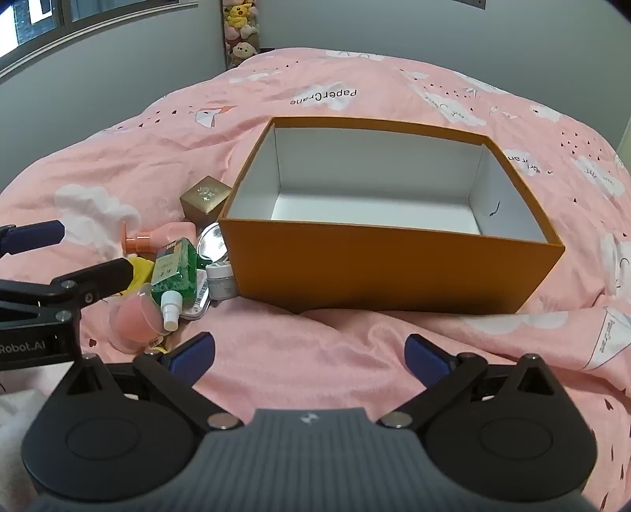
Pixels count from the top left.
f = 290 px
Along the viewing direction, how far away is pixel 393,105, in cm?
59.0 cm.
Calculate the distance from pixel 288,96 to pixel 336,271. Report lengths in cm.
62.5 cm.
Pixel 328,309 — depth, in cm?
27.3 cm.
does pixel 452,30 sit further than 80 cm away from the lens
Yes.
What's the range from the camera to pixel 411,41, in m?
1.494 m.
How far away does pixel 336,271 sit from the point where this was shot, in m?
0.247 m.
